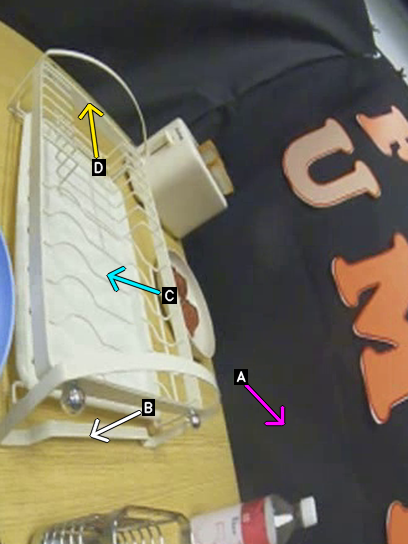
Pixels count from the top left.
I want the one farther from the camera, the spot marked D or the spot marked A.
the spot marked A

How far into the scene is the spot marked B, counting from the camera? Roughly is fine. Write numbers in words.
twenty-eight centimetres

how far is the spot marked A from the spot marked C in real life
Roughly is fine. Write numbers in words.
fifty-one centimetres

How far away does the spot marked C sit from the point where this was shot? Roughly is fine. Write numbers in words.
forty-four centimetres

